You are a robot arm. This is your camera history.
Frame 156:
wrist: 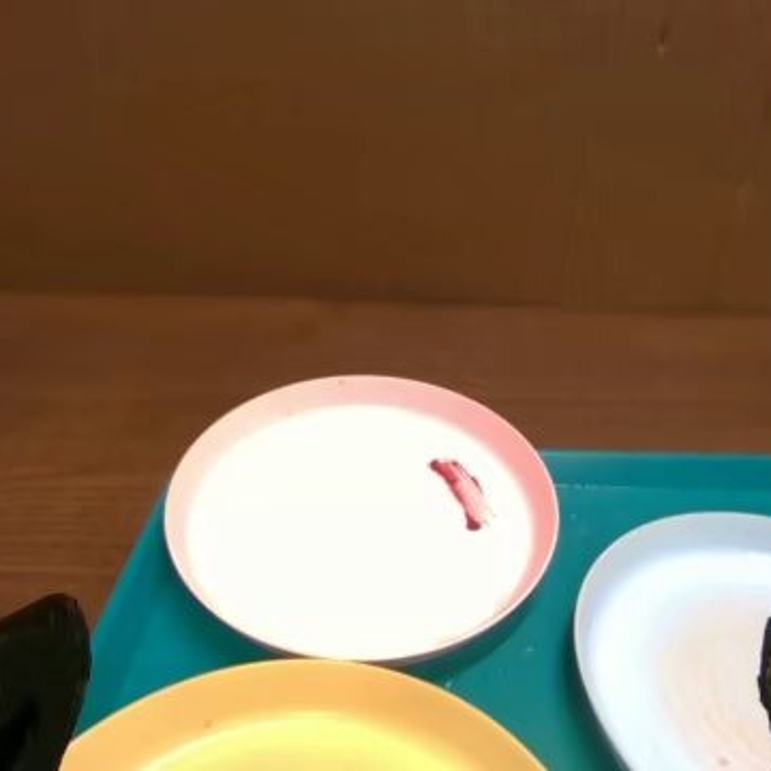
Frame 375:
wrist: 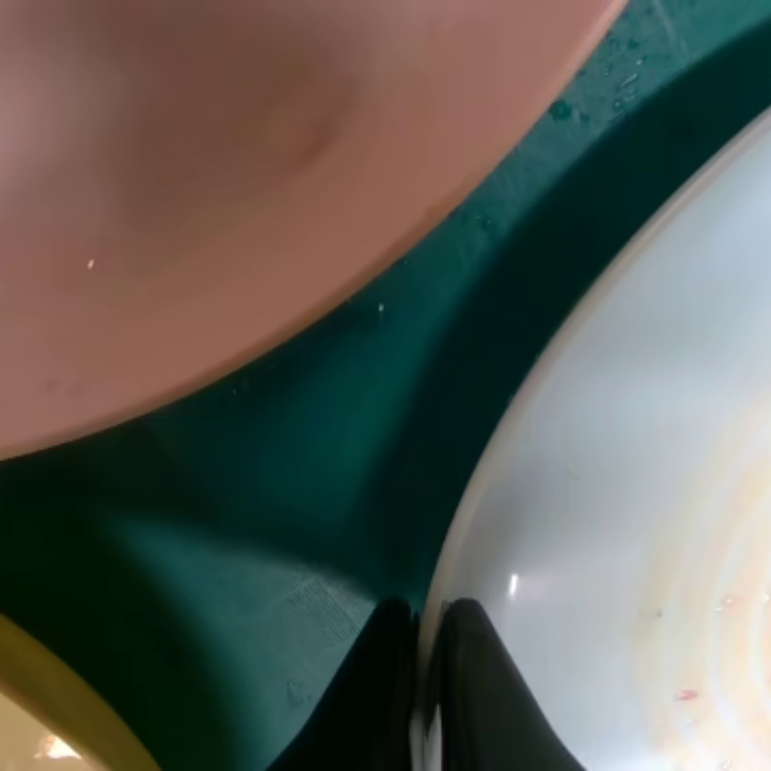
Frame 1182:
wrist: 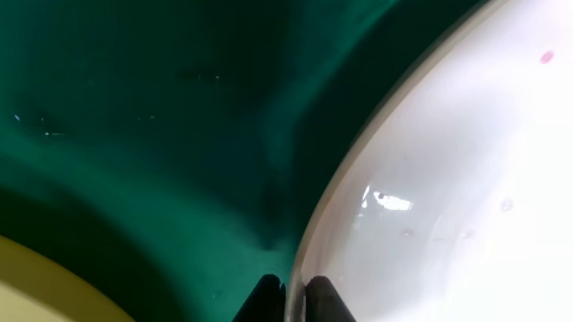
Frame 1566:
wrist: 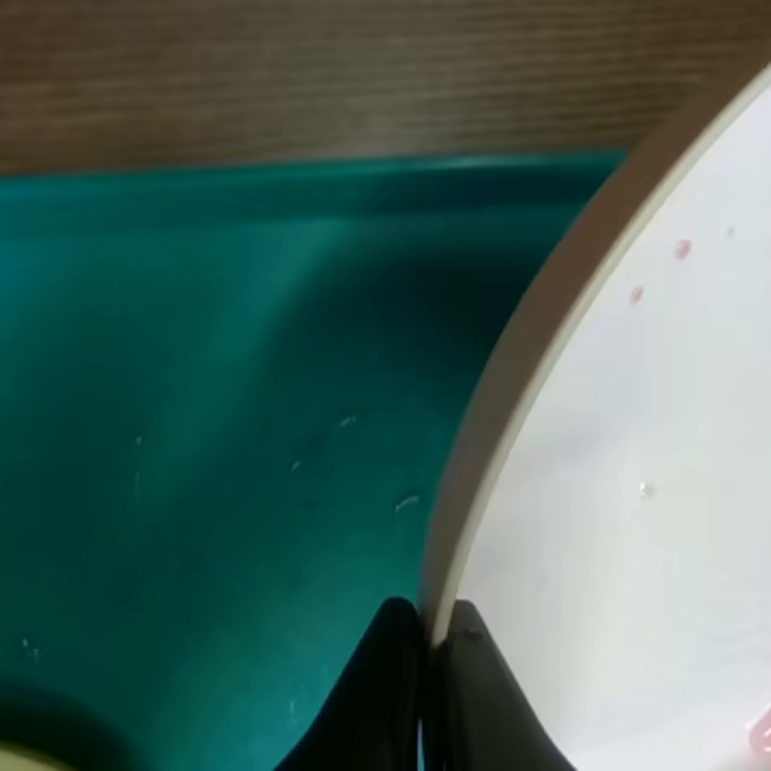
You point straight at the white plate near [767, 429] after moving 65 millimeters right and 7 millimeters up.
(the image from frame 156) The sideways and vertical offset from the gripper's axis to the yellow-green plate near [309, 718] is 43 millimeters left and 149 millimeters down.
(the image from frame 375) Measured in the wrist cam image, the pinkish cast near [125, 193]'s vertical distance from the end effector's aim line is 57 millimeters up.
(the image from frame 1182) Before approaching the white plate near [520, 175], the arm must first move 53 millimeters right and 26 millimeters up.
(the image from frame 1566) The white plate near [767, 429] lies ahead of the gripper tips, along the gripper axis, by 44 millimeters.
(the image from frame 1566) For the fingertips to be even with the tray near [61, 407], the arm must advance 122 millimeters.
